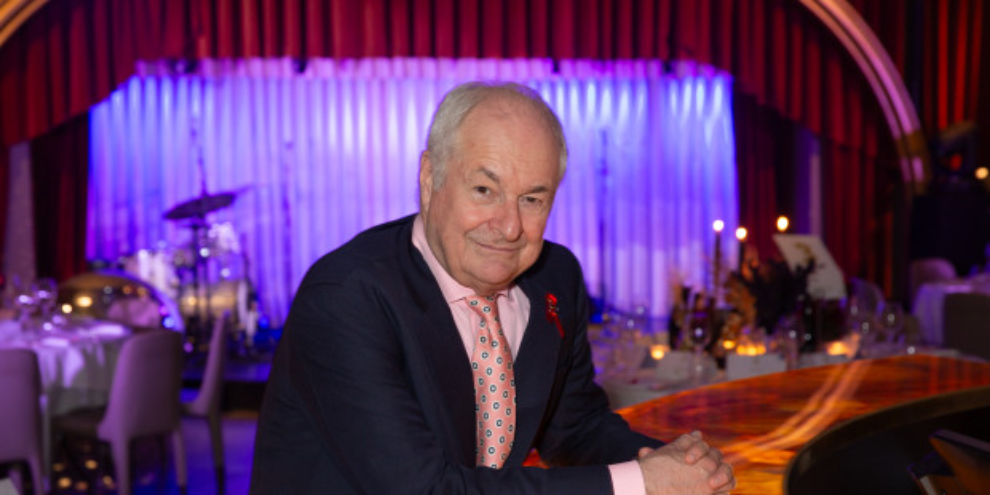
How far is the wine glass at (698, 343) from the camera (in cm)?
372.5
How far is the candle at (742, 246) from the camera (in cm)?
426.8
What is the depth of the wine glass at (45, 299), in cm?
564.1
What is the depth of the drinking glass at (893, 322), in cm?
417.2
